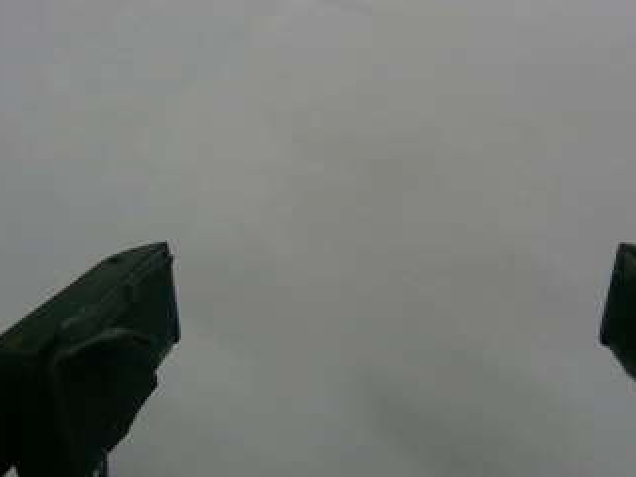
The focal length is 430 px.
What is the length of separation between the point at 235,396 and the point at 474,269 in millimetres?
107

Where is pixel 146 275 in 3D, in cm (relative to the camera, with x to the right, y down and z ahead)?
(-3.1, 0.7, 7.9)

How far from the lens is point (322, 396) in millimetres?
159

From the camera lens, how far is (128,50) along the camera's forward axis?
257 millimetres

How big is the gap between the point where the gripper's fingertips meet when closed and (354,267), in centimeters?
7.0

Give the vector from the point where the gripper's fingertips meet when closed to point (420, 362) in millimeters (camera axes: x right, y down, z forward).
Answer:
(23, 39, 50)

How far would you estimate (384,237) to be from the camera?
0.19m

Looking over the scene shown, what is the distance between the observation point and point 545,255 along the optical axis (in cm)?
17.7

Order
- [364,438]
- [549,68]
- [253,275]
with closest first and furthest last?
[364,438] → [253,275] → [549,68]

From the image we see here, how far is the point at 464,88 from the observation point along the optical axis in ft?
0.74

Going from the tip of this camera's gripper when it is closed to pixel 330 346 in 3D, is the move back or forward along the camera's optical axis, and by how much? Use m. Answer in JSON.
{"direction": "forward", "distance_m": 0.055}

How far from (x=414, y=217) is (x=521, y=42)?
0.449 ft

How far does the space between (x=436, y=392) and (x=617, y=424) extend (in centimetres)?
6.5

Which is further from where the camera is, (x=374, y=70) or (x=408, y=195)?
(x=374, y=70)

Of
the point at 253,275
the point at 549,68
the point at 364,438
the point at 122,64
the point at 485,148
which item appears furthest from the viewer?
the point at 122,64

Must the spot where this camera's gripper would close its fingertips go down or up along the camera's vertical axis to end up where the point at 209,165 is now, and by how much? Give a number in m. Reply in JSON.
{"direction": "up", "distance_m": 0.044}

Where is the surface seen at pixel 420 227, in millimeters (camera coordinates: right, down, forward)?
(45, -5, 188)

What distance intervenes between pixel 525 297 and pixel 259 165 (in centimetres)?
13.3

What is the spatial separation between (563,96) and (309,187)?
0.14m

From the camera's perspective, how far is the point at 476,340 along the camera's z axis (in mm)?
164

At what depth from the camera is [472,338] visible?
0.16 m

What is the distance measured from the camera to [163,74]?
24.5 cm

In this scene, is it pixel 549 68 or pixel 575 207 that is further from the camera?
pixel 549 68

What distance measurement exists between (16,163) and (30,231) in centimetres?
4.4

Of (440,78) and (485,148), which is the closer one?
(485,148)

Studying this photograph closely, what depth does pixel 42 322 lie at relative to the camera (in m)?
0.06

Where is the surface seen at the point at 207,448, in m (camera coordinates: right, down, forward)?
(-0.039, 0.074, 0.154)
